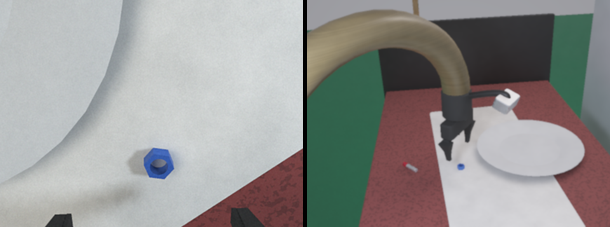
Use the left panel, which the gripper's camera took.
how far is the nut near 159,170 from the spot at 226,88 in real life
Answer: They're about 6.4 centimeters apart.
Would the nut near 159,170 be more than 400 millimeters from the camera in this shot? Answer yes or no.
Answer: no
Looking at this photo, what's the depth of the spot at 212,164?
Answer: 20.6 centimeters from the camera.
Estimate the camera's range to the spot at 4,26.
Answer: It's roughly 16.9 centimeters from the lens.
